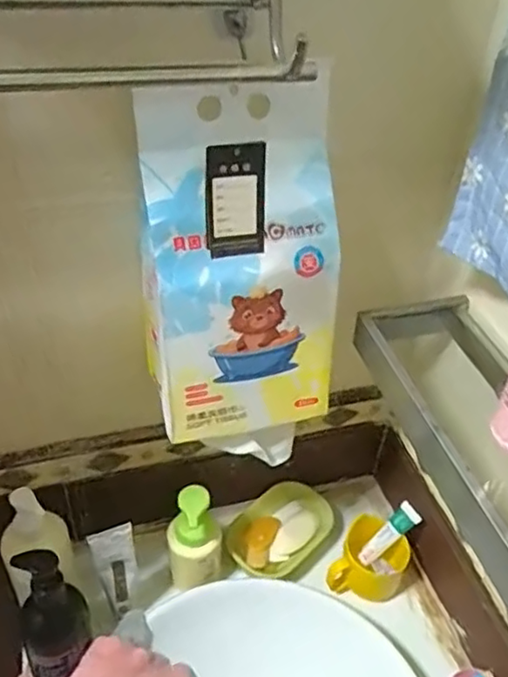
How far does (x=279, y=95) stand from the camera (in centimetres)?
49.3

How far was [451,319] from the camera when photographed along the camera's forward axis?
66.6cm

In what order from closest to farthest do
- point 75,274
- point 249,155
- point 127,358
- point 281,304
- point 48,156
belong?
point 249,155 < point 48,156 < point 281,304 < point 75,274 < point 127,358

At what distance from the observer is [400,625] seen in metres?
0.805

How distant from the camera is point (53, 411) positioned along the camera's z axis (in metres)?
0.700

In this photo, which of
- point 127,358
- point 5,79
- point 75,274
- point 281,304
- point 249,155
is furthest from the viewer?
point 127,358

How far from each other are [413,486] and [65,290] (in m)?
0.583

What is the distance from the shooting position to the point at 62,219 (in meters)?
0.552

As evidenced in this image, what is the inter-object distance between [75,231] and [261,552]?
47.5 centimetres

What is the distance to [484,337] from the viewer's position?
68.2 cm

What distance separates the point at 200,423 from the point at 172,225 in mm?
195

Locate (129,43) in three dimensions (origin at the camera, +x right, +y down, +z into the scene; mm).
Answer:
(-92, -218, 465)

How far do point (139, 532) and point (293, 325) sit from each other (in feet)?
1.470

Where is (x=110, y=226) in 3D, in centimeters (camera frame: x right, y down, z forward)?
(-13.1, -10.2, 57.9)

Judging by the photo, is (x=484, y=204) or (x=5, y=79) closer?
(x=5, y=79)

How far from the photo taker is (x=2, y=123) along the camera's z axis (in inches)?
15.81

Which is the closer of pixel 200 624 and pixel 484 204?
pixel 484 204

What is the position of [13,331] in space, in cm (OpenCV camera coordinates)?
(-23.7, -0.7, 63.0)

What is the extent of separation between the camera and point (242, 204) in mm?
433

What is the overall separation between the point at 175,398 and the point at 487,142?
1.122 feet

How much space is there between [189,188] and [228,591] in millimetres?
493

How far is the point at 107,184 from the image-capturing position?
528 mm

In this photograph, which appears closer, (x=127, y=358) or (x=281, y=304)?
(x=281, y=304)
